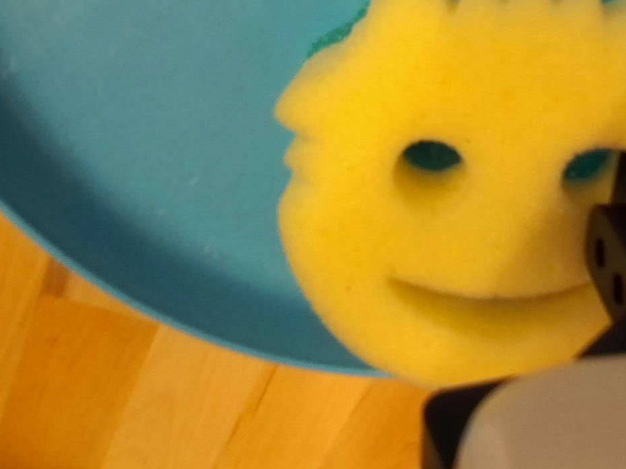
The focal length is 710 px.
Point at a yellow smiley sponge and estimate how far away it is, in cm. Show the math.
Position in the image: (464, 112)
Edges: (315, 52), (583, 231)
Size in pixels = √((583 − 315)² + (231 − 52)²) = 322 px
Real size ≈ 6.9 cm
Depth = focal length × real size / size in pixels = 710 × 6.9 / 322 = 15.2 cm
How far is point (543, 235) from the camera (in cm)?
15.5
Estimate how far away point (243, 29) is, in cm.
17.1
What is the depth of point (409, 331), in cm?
16.3
